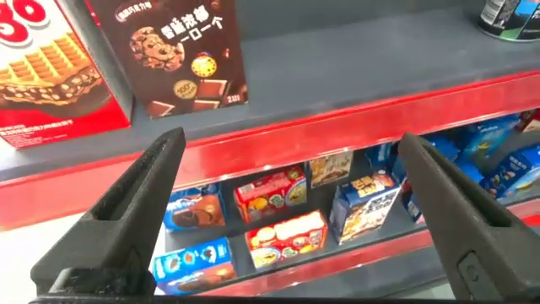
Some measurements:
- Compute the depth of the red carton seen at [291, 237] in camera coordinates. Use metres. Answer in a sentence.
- The estimated depth of the red carton seen at [291, 237] from the camera is 0.489 metres.
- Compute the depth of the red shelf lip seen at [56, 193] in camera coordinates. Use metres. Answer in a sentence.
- The estimated depth of the red shelf lip seen at [56, 193] from the camera is 0.216 metres.
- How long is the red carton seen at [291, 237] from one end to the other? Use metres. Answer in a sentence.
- The longest side of the red carton seen at [291, 237] is approximately 0.146 metres.
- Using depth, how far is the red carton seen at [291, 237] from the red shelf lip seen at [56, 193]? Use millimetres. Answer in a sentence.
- The real-world distance between the red carton seen at [291, 237] and the red shelf lip seen at [56, 193] is approximately 362 millimetres.
